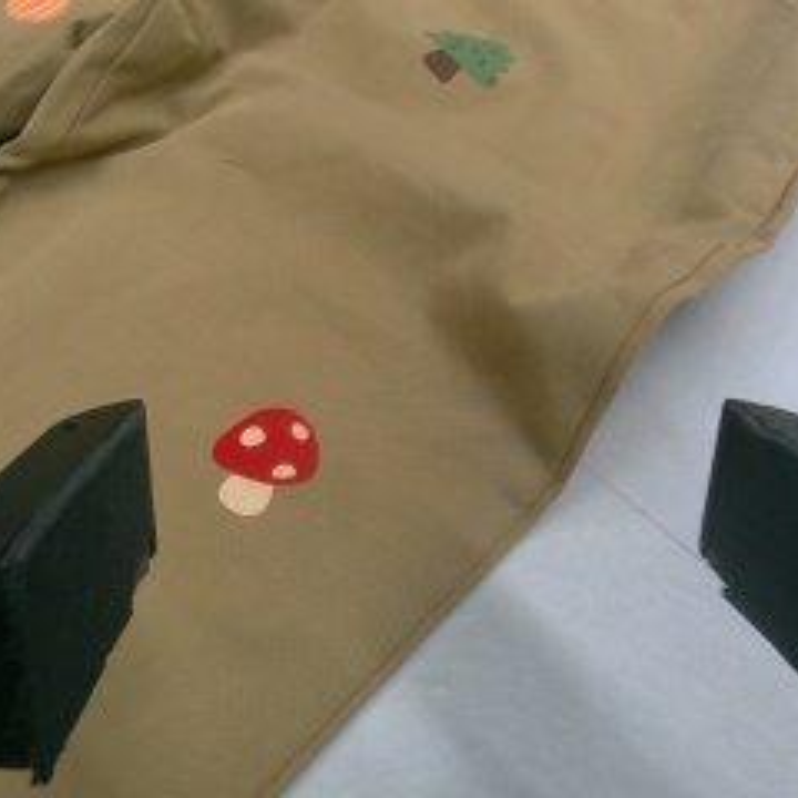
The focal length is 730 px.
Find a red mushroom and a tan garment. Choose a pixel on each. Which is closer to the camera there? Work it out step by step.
Red mushroom: at (267, 447), depth ≈ 16.4 cm
Tan garment: at (277, 224), depth ≈ 19.6 cm
Compare the depths: 16.4 < 19.6
Answer: red mushroom
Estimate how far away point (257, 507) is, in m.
0.156
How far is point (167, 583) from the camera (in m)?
0.148
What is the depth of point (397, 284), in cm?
18.2
